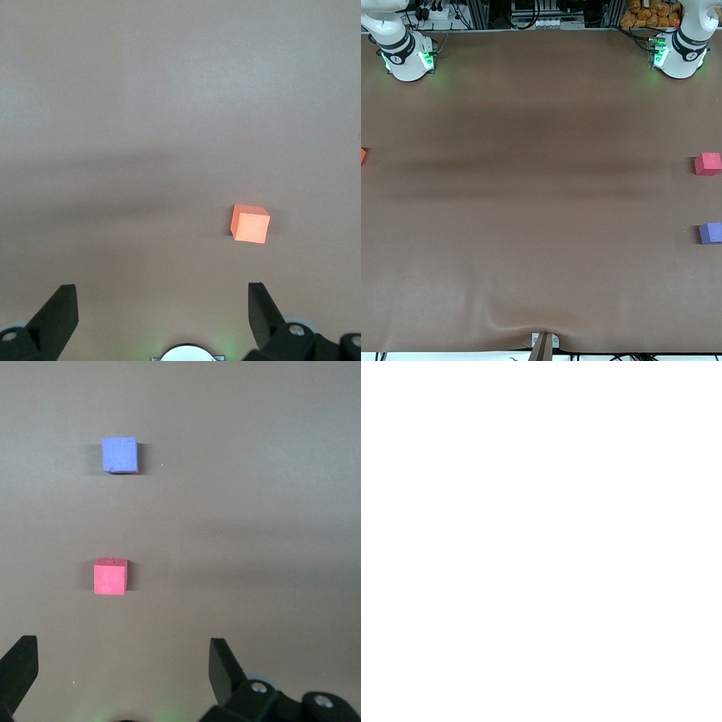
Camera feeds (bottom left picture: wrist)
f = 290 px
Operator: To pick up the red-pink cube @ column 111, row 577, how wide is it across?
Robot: 2.6 in
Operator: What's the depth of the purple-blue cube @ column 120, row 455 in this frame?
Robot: 20.8 in
